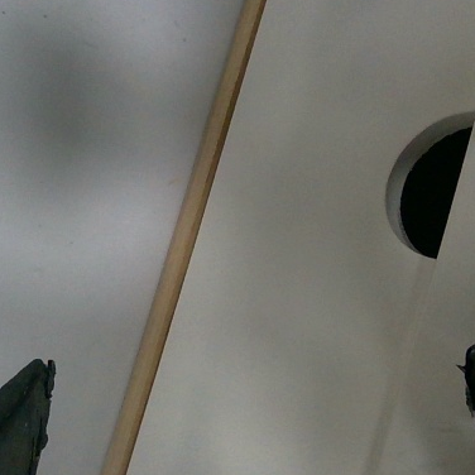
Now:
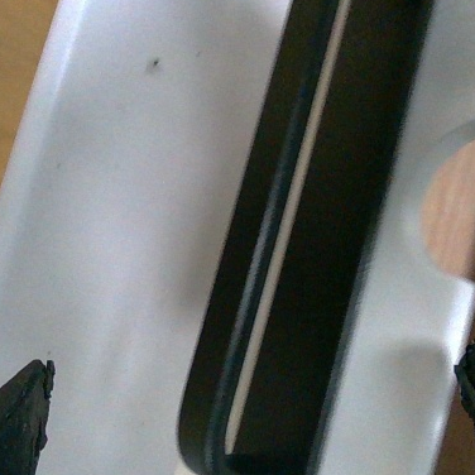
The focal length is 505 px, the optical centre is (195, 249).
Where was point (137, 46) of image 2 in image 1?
out of view
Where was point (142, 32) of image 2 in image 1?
out of view
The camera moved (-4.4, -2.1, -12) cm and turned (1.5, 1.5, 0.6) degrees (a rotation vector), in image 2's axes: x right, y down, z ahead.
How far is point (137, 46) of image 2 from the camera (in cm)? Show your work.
Match in image 1: out of view, so can't triangulate
Depth ≈ 28.4 cm
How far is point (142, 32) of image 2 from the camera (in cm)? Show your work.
Match in image 1: out of view, so can't triangulate
Depth ≈ 28.5 cm
